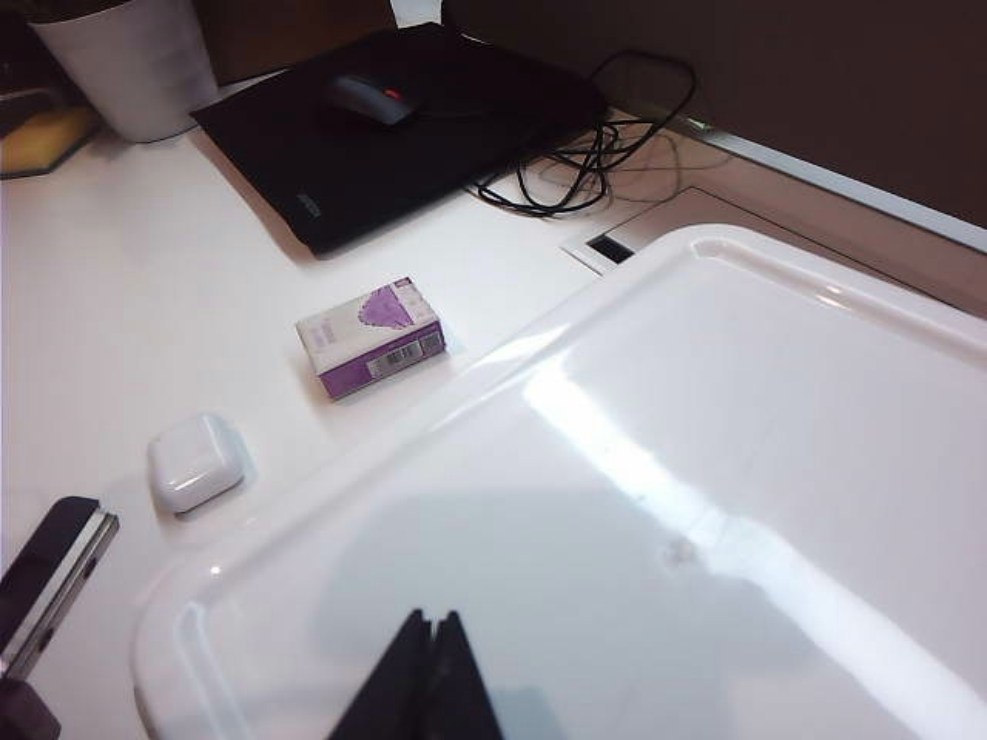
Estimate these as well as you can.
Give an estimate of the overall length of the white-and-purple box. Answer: 0.075 m
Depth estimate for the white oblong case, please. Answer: 0.362 m
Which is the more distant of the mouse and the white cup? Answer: the white cup
